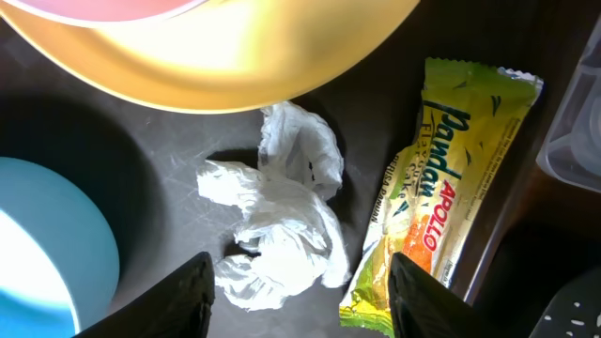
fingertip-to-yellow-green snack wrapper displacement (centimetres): 6.0 to the right, 1.0 up and 4.2 forward
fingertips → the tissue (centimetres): 3.4
